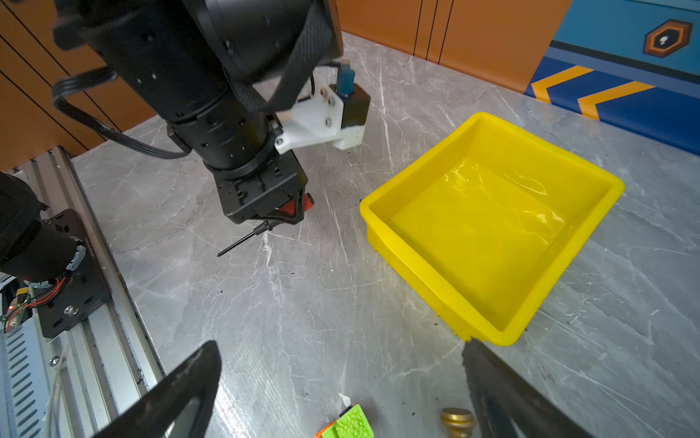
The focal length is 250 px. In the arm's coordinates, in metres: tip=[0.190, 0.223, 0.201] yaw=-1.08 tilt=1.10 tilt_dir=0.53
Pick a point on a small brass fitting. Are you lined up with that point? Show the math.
Small brass fitting: pixel (458, 419)
Going straight down, the gripper lands at: (356, 383)
Offset right in the image ≈ 0.087 m
Offset up in the image ≈ -0.027 m
Image right, in the arm's axes = (cos(yaw), sin(yaw)) = (cos(-1.08), sin(-1.08)) = (0.471, -0.882)
Image up, in the arm's axes = (-sin(yaw), cos(yaw)) = (0.882, 0.471)
Move = offset right × image right + offset up × image up = 0.087 × (0.471, -0.882) + (-0.027) × (0.882, 0.471) = (0.017, -0.089) m
New position = tip + move = (0.190, 0.223) + (0.017, -0.089) = (0.207, 0.134) m
Length of the move = √(0.017² + (-0.089)²) = 0.091 m
Lined up (within 0.02 m)? 0.091 ≥ 0.02, so no
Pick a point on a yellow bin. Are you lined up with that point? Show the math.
Yellow bin: pixel (481, 227)
Going straight down, the gripper lands at: (356, 383)
Offset right in the image ≈ 0.177 m
Offset up in the image ≈ 0.161 m
Image right, in the arm's axes = (cos(yaw), sin(yaw)) = (cos(-1.08), sin(-1.08)) = (0.471, -0.882)
Image up, in the arm's axes = (-sin(yaw), cos(yaw)) = (0.882, 0.471)
Move = offset right × image right + offset up × image up = 0.177 × (0.471, -0.882) + 0.161 × (0.882, 0.471) = (0.225, -0.080) m
New position = tip + move = (0.190, 0.223) + (0.225, -0.080) = (0.415, 0.143) m
Length of the move = √(0.225² + (-0.080)²) = 0.239 m
Lined up (within 0.02 m)? 0.239 ≥ 0.02, so no
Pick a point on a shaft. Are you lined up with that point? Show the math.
Shaft: pixel (242, 239)
Going straight down, the gripper lands at: (356, 383)
Offset right in the image ≈ -0.154 m
Offset up in the image ≈ 0.163 m
Image right, in the arm's axes = (cos(yaw), sin(yaw)) = (cos(-1.08), sin(-1.08)) = (0.471, -0.882)
Image up, in the arm's axes = (-sin(yaw), cos(yaw)) = (0.882, 0.471)
Move = offset right × image right + offset up × image up = -0.154 × (0.471, -0.882) + 0.163 × (0.882, 0.471) = (0.071, 0.213) m
New position = tip + move = (0.190, 0.223) + (0.071, 0.213) = (0.261, 0.436) m
Length of the move = √(0.071² + 0.213²) = 0.225 m
Lined up (within 0.02 m)? 0.225 ≥ 0.02, so no
